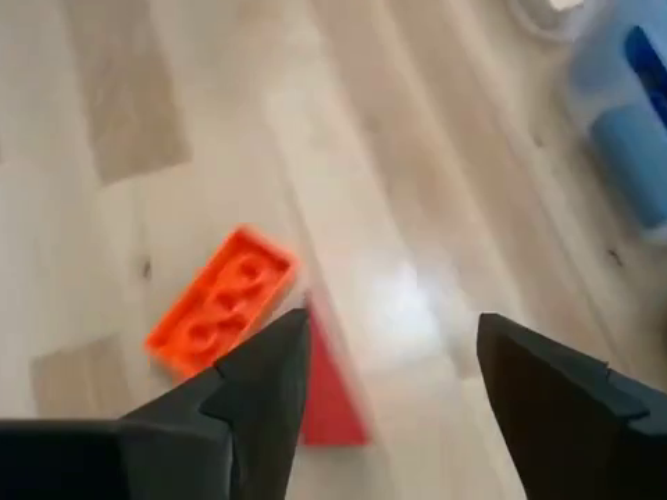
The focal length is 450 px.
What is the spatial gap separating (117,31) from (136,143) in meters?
0.076

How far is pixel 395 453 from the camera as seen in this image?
0.636 feet

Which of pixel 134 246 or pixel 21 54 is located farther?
pixel 21 54

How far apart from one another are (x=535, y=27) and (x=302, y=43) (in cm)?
14.1

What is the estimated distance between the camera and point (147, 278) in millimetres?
217

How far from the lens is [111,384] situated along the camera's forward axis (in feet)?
0.663

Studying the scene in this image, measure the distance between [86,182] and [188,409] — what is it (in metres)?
0.207

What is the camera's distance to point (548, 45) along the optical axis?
265 millimetres

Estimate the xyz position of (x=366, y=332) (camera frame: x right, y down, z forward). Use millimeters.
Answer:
(16, 38, 210)

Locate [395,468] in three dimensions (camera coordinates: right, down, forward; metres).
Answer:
(0.027, 0.094, 0.192)

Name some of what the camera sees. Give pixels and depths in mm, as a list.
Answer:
- red block [328, 403]: 171 mm
- orange block [218, 302]: 194 mm

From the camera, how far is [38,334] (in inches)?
8.21

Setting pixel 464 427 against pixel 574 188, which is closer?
pixel 464 427

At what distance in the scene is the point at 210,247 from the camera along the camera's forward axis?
22.2 cm

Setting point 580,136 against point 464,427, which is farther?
point 580,136

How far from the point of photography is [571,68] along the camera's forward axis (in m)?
0.249

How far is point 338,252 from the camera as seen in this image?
0.729 feet

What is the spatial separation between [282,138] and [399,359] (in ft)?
0.422
